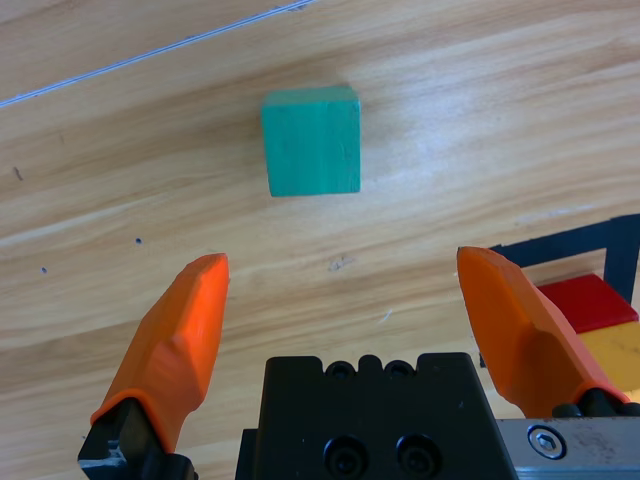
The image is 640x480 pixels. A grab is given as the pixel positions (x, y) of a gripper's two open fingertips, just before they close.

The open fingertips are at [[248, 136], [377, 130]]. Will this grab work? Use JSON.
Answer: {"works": true}

